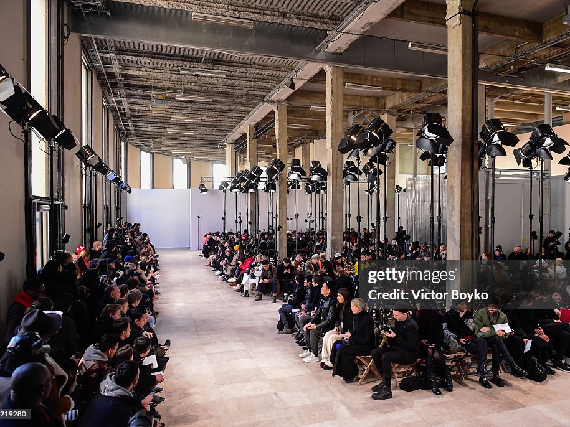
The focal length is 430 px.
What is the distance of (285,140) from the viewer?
46.4 ft

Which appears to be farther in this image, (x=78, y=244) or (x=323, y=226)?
(x=323, y=226)

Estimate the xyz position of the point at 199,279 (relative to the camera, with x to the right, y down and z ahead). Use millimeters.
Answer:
(-2441, 1884, 12399)

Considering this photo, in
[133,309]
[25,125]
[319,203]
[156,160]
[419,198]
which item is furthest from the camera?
[156,160]

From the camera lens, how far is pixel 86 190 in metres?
9.50

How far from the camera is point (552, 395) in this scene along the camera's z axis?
4480 millimetres

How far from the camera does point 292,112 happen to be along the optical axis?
55.9ft

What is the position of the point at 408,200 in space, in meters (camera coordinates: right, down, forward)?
(5.06, -0.55, 17.51)

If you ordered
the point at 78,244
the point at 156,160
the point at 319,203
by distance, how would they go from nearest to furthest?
1. the point at 78,244
2. the point at 319,203
3. the point at 156,160

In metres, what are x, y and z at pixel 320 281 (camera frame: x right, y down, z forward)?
(0.53, 1.01, 6.44)

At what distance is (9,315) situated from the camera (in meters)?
4.03

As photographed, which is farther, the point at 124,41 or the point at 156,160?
the point at 156,160

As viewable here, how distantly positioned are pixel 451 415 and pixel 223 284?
8.24 metres

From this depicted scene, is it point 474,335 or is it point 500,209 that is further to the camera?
point 500,209

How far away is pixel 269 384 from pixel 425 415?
170cm

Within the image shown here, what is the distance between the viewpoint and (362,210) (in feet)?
69.4

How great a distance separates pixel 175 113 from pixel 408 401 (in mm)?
14248

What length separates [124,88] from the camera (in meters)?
12.9

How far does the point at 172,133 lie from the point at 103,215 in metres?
8.42

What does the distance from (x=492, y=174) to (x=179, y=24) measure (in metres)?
6.31

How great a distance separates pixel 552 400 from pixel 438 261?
2.86 meters

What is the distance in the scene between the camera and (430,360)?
4685 mm

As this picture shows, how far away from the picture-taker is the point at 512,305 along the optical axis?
5.39 meters
